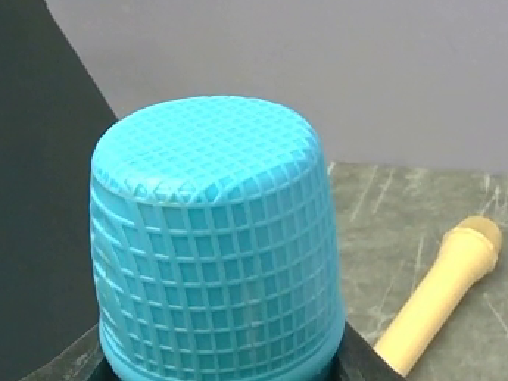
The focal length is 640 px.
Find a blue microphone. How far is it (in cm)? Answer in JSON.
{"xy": [214, 250], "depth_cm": 9.0}
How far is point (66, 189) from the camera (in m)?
0.384
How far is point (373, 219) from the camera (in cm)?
62.2
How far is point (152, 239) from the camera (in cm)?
9.0
